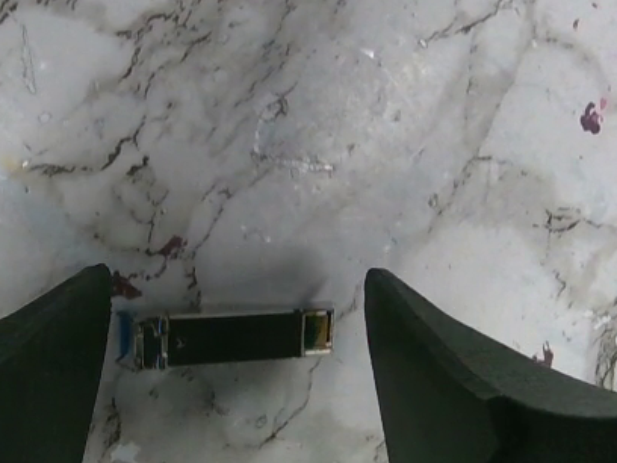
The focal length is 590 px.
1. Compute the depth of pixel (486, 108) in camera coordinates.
around 180 millimeters
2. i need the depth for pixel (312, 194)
around 166 millimeters
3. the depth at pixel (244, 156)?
around 158 millimeters
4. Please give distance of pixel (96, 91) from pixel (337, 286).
around 85 millimeters
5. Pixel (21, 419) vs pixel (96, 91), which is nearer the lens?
pixel (21, 419)
